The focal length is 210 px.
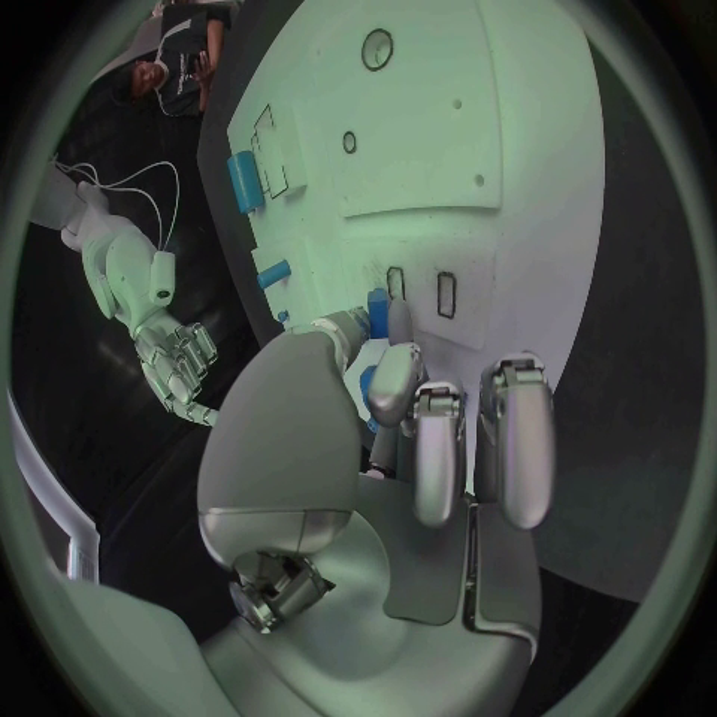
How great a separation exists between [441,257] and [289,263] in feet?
0.592

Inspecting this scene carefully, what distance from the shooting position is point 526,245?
2.97 inches

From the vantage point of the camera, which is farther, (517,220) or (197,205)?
(197,205)

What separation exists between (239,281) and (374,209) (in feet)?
1.657

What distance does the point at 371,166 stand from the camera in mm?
104

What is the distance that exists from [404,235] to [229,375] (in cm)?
122.7

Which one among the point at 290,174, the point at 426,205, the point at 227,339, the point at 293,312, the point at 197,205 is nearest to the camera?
the point at 426,205

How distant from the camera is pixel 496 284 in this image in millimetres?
96

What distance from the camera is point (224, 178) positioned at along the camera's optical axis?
10.84 inches

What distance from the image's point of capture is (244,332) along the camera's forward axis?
3.593 ft

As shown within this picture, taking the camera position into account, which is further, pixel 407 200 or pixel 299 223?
pixel 299 223

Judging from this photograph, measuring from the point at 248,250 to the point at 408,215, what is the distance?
341mm

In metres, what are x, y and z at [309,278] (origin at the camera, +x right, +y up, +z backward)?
(-0.059, 0.073, -0.217)

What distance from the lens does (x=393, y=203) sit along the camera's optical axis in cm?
10.8

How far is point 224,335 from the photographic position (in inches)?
39.73

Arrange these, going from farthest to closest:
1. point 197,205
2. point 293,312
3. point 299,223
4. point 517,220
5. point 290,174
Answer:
point 197,205 > point 293,312 > point 299,223 > point 290,174 > point 517,220

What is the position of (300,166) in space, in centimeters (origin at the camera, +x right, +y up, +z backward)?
(-5.4, 13.4, -14.1)

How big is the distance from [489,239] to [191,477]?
988 millimetres

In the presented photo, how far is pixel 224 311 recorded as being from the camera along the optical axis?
3.168 feet

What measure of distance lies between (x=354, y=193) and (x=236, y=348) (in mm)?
1229

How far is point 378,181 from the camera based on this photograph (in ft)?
0.348

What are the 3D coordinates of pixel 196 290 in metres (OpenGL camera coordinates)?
(-0.853, 0.285, -0.812)
